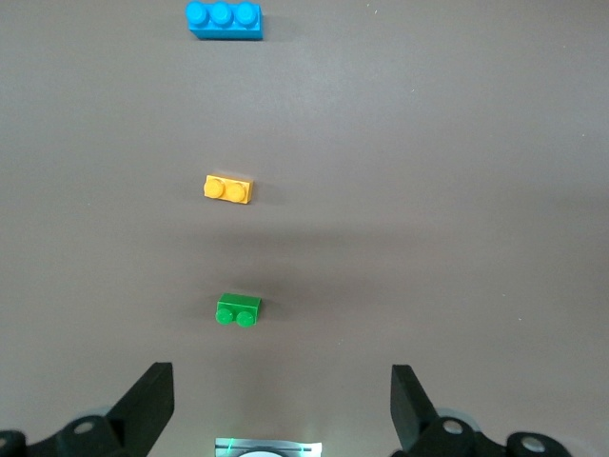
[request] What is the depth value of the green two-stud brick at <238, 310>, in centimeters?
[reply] Estimated at 57.2 centimeters.
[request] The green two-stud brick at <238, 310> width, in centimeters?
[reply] Best guess: 6.4 centimeters.
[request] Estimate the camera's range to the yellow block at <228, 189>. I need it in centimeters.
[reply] 52.9 centimeters, roughly.
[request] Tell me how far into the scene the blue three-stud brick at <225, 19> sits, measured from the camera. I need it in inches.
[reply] It's 18.4 inches away.
